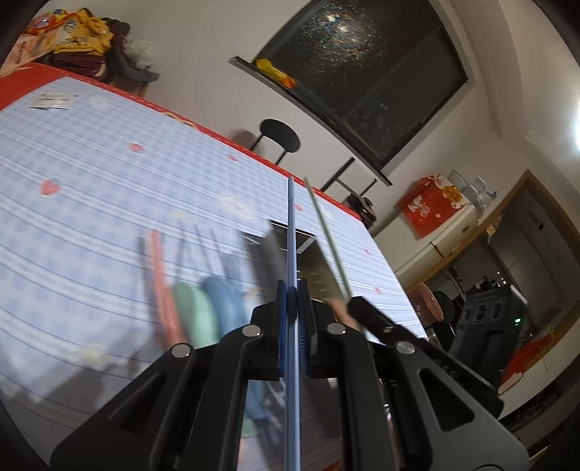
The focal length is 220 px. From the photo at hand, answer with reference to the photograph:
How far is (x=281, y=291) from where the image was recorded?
0.11m

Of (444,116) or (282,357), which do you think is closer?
(282,357)

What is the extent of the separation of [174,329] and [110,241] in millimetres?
105

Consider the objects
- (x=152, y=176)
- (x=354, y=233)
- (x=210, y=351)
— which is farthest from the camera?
(x=354, y=233)

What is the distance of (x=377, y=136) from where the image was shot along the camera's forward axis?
5.228ft

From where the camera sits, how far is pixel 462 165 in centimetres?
182.1

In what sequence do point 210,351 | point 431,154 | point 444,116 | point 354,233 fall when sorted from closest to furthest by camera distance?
point 210,351, point 354,233, point 444,116, point 431,154

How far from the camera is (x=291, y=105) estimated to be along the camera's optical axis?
1145 millimetres

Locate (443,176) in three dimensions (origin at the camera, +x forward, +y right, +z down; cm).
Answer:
(177.5, 151.7, -55.6)

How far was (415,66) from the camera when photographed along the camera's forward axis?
1137 mm

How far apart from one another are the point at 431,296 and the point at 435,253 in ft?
2.49

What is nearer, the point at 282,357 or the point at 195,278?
the point at 282,357

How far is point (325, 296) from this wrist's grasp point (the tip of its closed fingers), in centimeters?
19.4

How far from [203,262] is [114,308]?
113 mm

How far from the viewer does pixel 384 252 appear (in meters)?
1.92

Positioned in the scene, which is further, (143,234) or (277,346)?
(143,234)

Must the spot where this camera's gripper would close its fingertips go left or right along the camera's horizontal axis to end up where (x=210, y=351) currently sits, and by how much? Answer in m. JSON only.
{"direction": "left", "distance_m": 0.028}

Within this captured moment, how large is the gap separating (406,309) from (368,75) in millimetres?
1456

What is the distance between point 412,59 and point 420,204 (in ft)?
4.14

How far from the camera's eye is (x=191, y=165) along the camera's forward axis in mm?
335

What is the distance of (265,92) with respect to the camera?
105.0 centimetres

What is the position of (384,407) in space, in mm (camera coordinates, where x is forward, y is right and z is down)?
(41, 25, 46)

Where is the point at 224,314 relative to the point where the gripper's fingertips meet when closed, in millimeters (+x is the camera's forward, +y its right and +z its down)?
(56, -59, 39)

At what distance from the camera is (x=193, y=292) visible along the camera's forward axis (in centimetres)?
17.8

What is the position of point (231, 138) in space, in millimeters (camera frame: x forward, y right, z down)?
(1191, -340, -548)

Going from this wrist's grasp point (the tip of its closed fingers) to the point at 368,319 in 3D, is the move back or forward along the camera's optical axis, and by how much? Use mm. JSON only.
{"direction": "forward", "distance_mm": 22}

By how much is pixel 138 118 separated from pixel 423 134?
1999mm
